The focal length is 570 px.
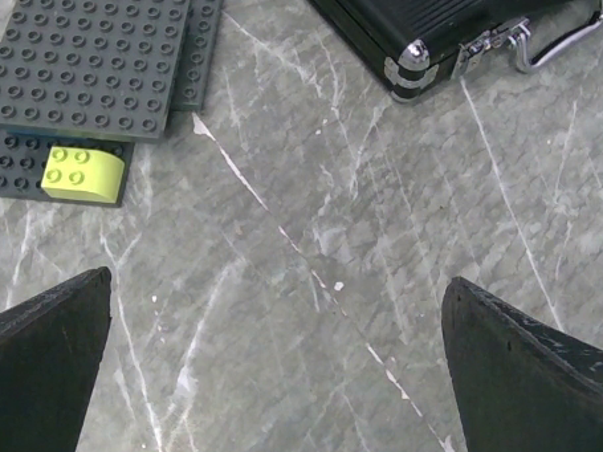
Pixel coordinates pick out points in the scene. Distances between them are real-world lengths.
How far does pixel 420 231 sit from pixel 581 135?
15.5 cm

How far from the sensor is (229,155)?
43.4 centimetres

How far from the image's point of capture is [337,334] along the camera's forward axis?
1.284 ft

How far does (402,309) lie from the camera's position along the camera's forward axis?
1.307ft

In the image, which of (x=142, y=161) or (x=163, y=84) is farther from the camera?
(x=142, y=161)

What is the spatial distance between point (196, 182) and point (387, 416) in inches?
8.38

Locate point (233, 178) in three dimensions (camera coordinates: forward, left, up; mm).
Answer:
(428, 50, 36)

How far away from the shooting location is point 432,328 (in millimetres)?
395

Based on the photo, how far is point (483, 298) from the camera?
12.3cm

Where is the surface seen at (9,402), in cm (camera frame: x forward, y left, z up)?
(9.8, 5.0, -3.0)

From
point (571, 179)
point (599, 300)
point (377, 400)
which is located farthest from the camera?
point (571, 179)

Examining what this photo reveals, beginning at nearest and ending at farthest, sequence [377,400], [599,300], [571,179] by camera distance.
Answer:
[377,400] < [599,300] < [571,179]

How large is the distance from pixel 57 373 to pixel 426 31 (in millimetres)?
353

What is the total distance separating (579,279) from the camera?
40.9 centimetres

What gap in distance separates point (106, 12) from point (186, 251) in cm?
18.6

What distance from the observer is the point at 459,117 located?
450mm

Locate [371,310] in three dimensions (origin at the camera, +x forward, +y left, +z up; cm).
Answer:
(39.7, -4.9, -5.8)

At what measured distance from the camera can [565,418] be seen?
3.20 inches

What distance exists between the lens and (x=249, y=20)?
476 millimetres

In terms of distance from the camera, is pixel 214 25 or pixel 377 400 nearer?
pixel 377 400

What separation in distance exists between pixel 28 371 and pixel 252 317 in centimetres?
29.3

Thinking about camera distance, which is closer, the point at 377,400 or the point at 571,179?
the point at 377,400

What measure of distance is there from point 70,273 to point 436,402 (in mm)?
265
